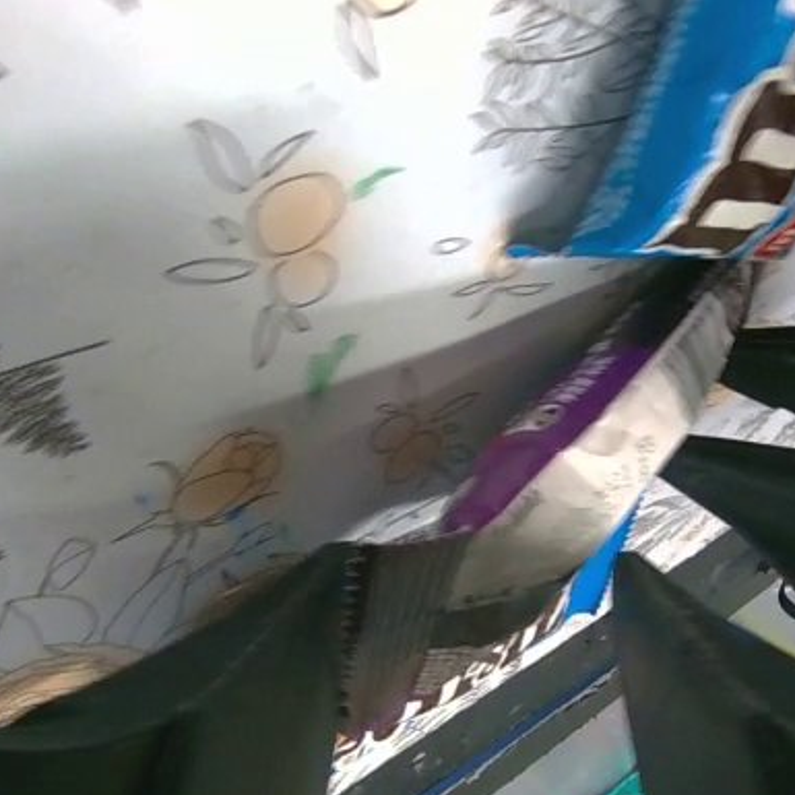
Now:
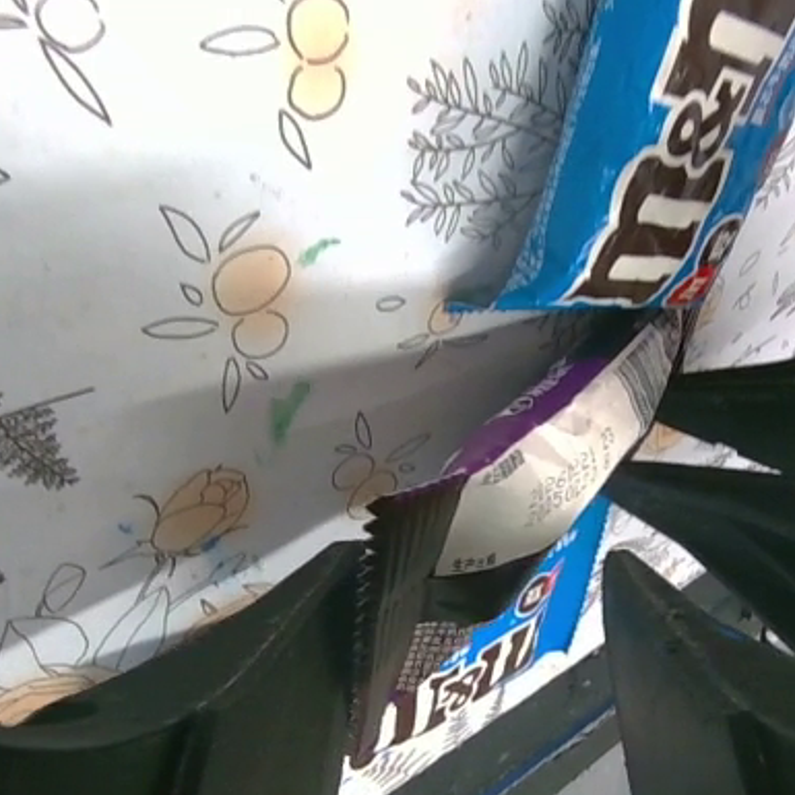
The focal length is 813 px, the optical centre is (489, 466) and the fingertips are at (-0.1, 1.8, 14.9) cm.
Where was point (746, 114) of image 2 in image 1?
out of view
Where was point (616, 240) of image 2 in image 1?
[719, 181]
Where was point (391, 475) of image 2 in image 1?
[433, 437]
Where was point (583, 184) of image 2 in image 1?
[686, 111]
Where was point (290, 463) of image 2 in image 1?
[326, 424]
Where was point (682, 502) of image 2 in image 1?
[745, 484]
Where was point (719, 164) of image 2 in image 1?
out of view
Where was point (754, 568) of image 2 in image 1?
out of view
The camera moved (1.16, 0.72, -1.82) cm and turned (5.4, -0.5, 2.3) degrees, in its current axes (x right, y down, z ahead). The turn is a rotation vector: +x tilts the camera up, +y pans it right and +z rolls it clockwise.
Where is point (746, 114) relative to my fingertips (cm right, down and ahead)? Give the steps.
Same point in image 1: out of view, so can't triangulate
Depth: about 14.0 cm
Right of the camera = (x - centre x) * depth / focal length = (746 - 489) * 14.0 / 813 = 4.4 cm
Down from the camera = (y - centre y) * depth / focal length = (114 - 466) * 14.0 / 813 = -6.1 cm
Offset = (right, down, depth) - fingertips = (4.4, -6.1, 14.0) - (-0.1, 1.8, 14.9) = (4.5, -7.9, -0.9) cm
If I closed now, would that point be between the fingertips? no
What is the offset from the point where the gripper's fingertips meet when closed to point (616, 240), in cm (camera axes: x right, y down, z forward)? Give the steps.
Same point in image 1: (719, 181)
Lens distortion: small
Corrected for the turn = (719, 181) rotated by (-5.4, 0.5, -2.3) degrees = (710, 255)
Shift in x = 710 - 616 = 94 px
Pixels from centre = 710 - 489 = 221 px
Depth = (focal length * move right - pixels from centre * move ahead) / shift = (813 * 1.16 - 221 * (-1.82)) / 94 = (943.08 - (-402.22)) / 94 = 1345.3 / 94 = 14.3 cm
Right of the camera = (x - centre x) * depth / focal length = (616 - 489) * 14.3 / 813 = 2.2 cm
Down from the camera = (y - centre y) * depth / focal length = (240 - 466) * 14.3 / 813 = -4.0 cm
Offset = (right, down, depth) - fingertips = (2.2, -4.0, 14.3) - (-0.1, 1.8, 14.9) = (2.3, -5.8, -0.6) cm
If I closed now, would that point be between the fingertips? no
